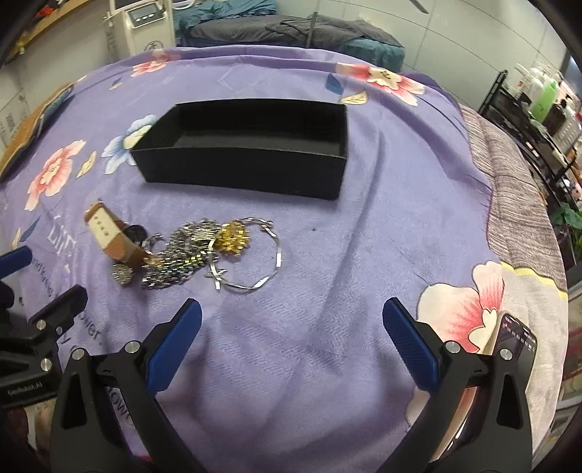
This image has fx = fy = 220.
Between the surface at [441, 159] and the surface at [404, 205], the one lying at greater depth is the surface at [441, 159].
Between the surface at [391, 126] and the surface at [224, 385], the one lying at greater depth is the surface at [391, 126].
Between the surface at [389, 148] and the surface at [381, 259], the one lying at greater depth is the surface at [389, 148].
